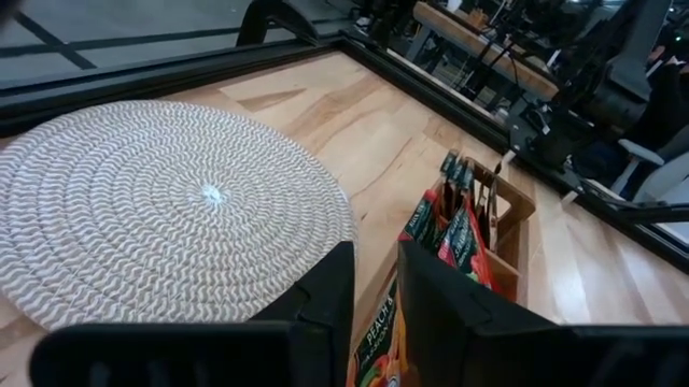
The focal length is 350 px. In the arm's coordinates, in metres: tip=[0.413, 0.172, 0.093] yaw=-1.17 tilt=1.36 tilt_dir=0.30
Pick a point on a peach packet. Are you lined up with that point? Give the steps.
Peach packet: pixel (376, 344)
Going straight down, the gripper lands at: (290, 383)
Error right in the image: about 0.016 m
Error up in the image: about -0.005 m (measured parallel to the ground, though from here the point appears above the landing spot)
Image right, in the arm's axes = (cos(yaw), sin(yaw)) = (cos(-1.17), sin(-1.17)) = (0.390, -0.921)
Image up, in the arm's axes = (-sin(yaw), cos(yaw)) = (0.921, 0.390)
Move = error right * image right + error up * image up = 0.016 * (0.390, -0.921) + (-0.005) * (0.921, 0.390) = (0.002, -0.017) m
Goal = tip + move = (0.413, 0.172) + (0.002, -0.017) = (0.415, 0.155) m
Distance to move = sqrt(0.002^2 + (-0.017)^2) = 0.017 m
Lined up (within 0.02 m)? 0.017 < 0.02, so yes
